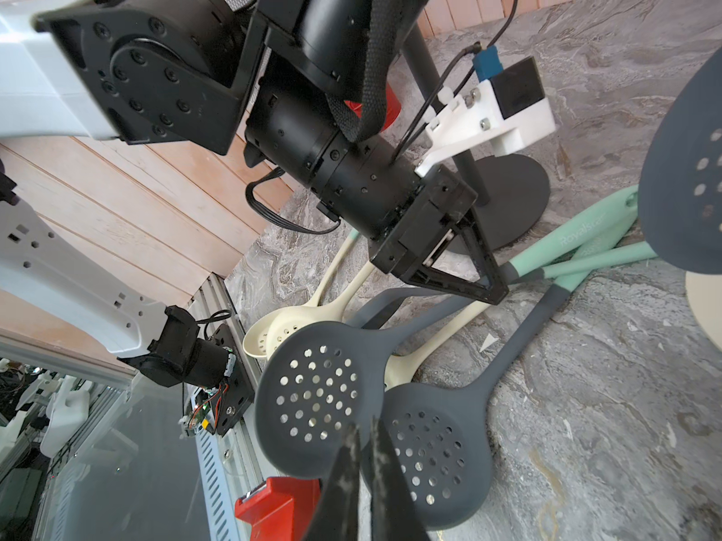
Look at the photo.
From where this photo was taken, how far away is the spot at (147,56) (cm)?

14.0

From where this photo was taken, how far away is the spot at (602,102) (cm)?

33.8

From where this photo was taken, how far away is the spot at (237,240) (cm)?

73.7

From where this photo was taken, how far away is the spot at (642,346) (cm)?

21.9

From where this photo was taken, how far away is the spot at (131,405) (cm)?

67.5

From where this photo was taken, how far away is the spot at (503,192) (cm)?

35.4

